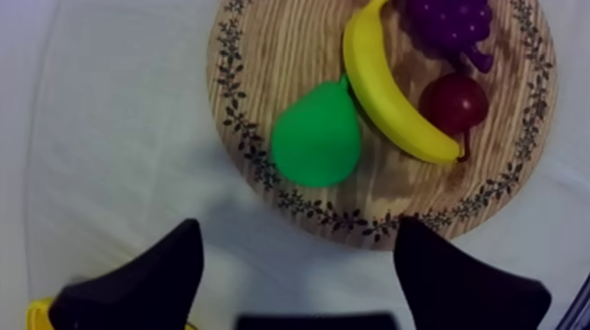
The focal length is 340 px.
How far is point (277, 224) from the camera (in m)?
0.323
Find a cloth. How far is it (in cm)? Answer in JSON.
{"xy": [105, 132], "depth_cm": 33.5}
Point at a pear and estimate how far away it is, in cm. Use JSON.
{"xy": [316, 140], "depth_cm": 24.8}
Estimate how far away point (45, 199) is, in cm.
37.2
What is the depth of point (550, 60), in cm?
24.3
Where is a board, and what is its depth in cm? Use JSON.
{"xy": [263, 53], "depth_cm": 28.7}
